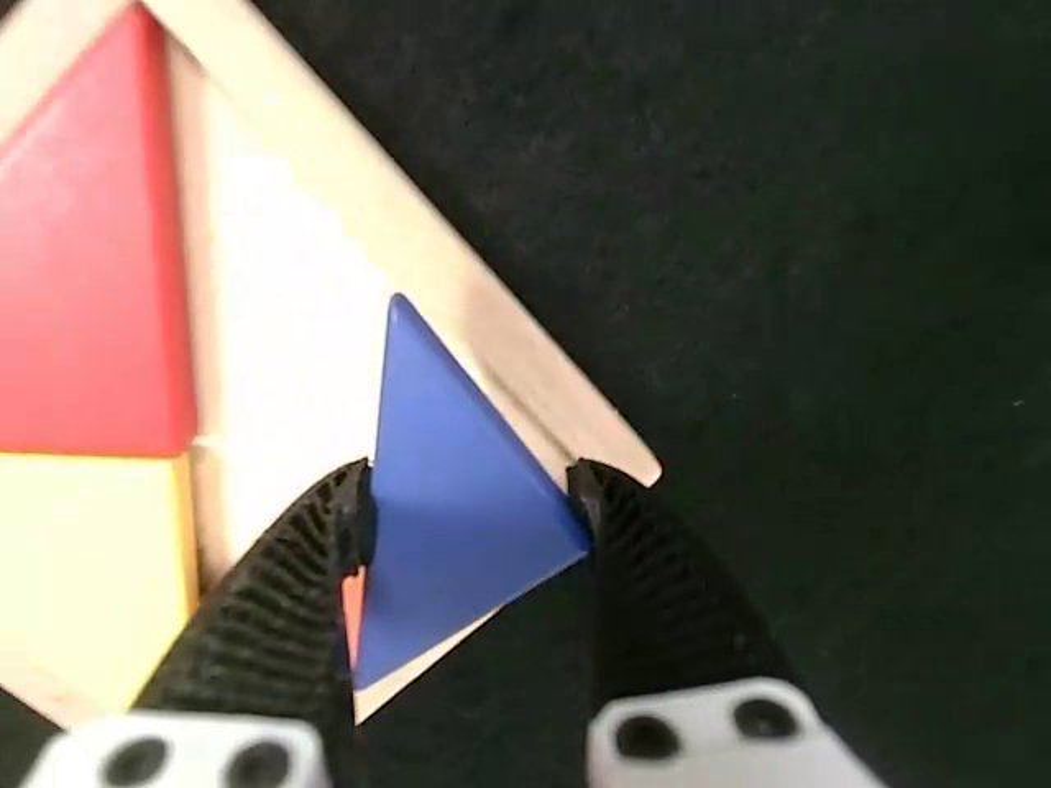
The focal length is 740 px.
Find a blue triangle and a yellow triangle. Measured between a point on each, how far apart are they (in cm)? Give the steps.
Blue triangle: at (445, 445), depth ≈ 12.3 cm
Yellow triangle: at (82, 560), depth ≈ 14.0 cm
Offset in the image plane ≈ 7.3 cm
Depth offset = 14.0 − 12.3 = 1.7 cm
Total distance = √(offset in the image plane² + depth offset²) = √(7.3² + 1.7²) = 7.5 cm
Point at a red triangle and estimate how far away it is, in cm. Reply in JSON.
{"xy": [82, 247], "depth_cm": 12.3}
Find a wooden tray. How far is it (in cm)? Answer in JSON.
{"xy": [518, 370], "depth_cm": 13.8}
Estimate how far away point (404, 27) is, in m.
0.122
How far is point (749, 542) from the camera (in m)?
0.157
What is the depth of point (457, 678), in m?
0.163
